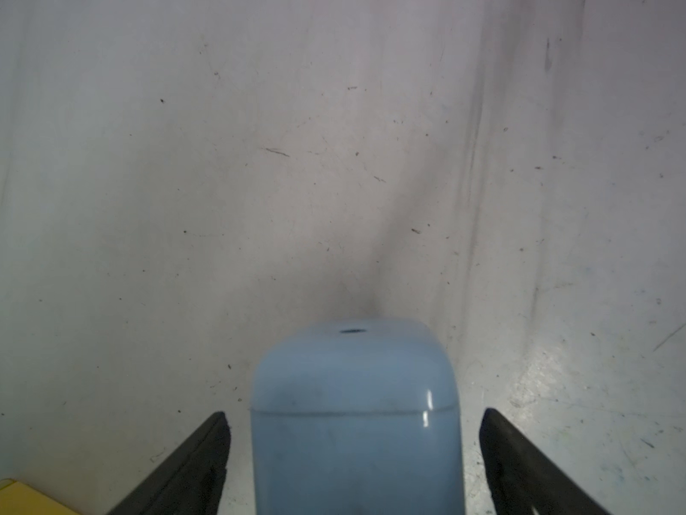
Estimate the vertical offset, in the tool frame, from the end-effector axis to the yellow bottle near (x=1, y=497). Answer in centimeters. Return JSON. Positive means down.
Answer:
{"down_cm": 7.8}
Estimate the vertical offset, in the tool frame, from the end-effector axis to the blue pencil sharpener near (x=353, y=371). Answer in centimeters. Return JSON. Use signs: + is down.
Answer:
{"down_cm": -3.8}
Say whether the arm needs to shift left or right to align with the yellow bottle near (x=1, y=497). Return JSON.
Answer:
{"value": "left"}
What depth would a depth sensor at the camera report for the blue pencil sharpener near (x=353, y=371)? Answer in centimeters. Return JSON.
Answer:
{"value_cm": 6.5}
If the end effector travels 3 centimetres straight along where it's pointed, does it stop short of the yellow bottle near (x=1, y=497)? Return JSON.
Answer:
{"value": false}
